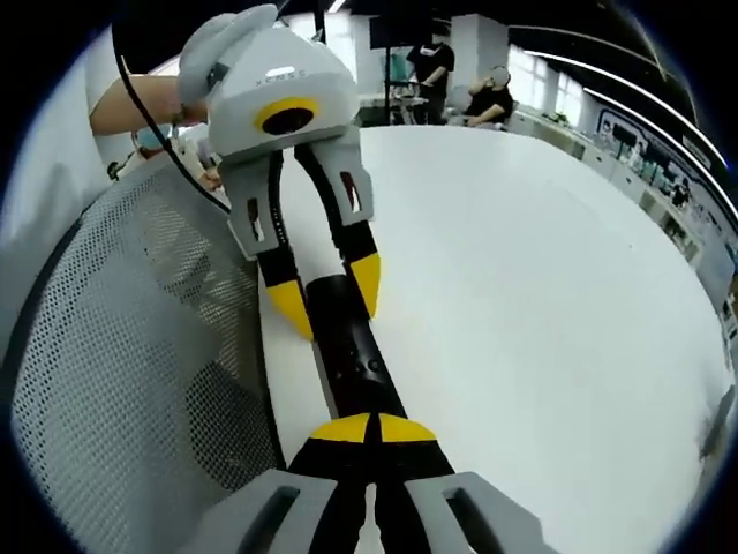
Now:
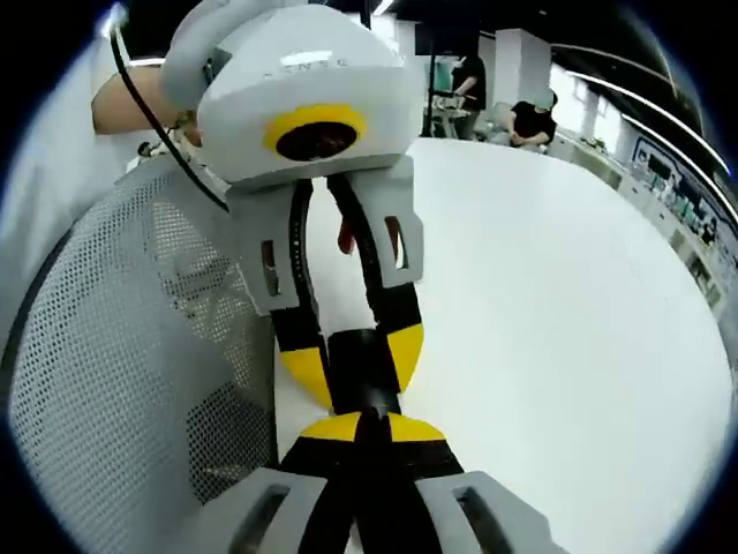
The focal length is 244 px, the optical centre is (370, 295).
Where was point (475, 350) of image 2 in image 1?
[436, 279]
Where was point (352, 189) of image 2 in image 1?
[313, 154]
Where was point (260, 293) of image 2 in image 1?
[248, 241]
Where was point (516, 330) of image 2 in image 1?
[472, 263]
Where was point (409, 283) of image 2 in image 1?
[364, 221]
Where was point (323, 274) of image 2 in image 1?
[298, 239]
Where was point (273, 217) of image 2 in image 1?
[256, 179]
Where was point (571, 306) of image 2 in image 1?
[525, 244]
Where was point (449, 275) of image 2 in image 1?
[407, 227]
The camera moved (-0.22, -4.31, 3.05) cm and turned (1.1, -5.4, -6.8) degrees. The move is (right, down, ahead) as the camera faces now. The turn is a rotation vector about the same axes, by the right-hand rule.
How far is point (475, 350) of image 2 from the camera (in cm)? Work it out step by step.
Match in image 1: (436, 279)
Lens distortion: too large to triangulate
Depth by eye: about 17.0 cm
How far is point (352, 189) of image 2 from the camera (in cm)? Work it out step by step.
Match in image 1: (313, 154)
Lens distortion: too large to triangulate
Depth by eye: about 10.6 cm
